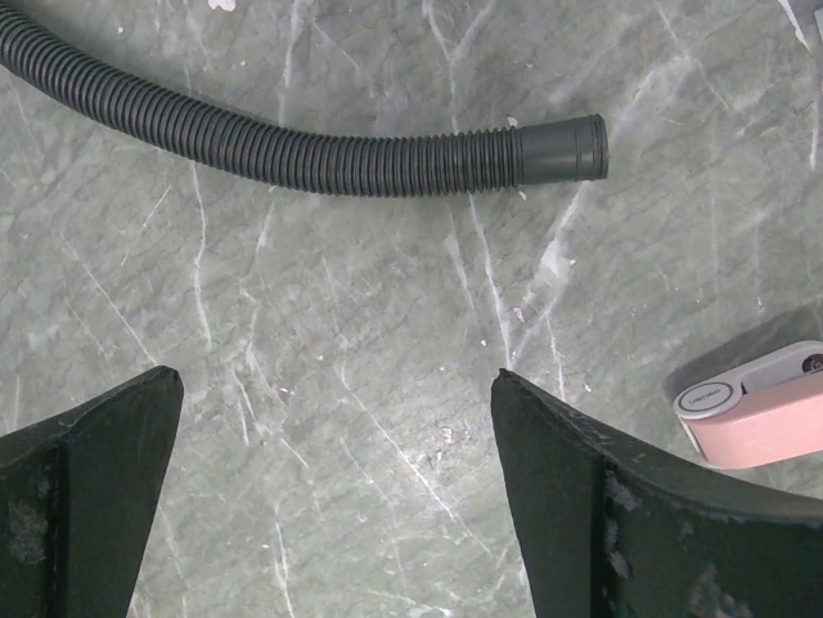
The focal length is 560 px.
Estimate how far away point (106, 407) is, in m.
0.11
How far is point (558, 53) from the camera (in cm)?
21.9
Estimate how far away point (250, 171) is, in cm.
23.7
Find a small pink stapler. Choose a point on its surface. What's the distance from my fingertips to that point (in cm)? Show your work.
Where the fingertips would meet: at (333, 377), depth ≈ 14.9 cm
Small pink stapler: at (799, 404), depth ≈ 19.8 cm
Ahead = object depth − fingertip depth = 19.8 − 14.9 = 4.9 cm
Right of the fingertips ≈ 16.6 cm
Down from the fingertips ≈ 1.6 cm
Total distance = √(ahead² + right² + down²) = √(4.9² + 16.6² + 1.6²) = 17.4 cm
